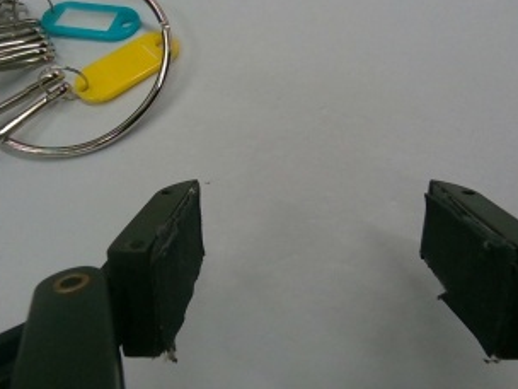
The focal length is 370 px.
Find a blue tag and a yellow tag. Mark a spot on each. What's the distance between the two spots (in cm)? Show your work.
Blue tag: at (123, 26), depth ≈ 17.3 cm
Yellow tag: at (115, 74), depth ≈ 15.6 cm
Offset across the image ≈ 2.8 cm
Depth offset = 17.3 − 15.6 = 1.7 cm
Straight-line distance = √(offset across the image² + depth offset²) = √(2.8² + 1.7²) = 3.3 cm
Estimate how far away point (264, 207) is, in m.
0.13
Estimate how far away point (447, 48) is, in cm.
15.9
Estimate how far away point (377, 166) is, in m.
0.13
